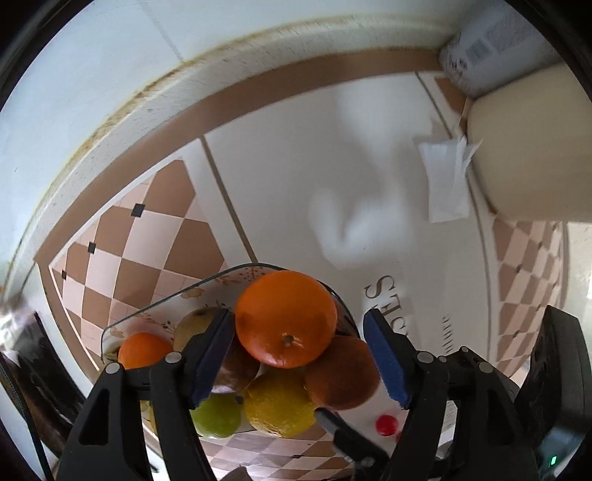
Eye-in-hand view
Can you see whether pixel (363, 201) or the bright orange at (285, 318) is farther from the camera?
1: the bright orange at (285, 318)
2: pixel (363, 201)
2
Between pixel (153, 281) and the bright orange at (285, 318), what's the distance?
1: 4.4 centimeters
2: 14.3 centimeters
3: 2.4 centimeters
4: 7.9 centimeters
2
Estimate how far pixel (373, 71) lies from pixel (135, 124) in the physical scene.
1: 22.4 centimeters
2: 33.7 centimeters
1
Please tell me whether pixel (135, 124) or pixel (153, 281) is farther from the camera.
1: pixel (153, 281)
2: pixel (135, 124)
1
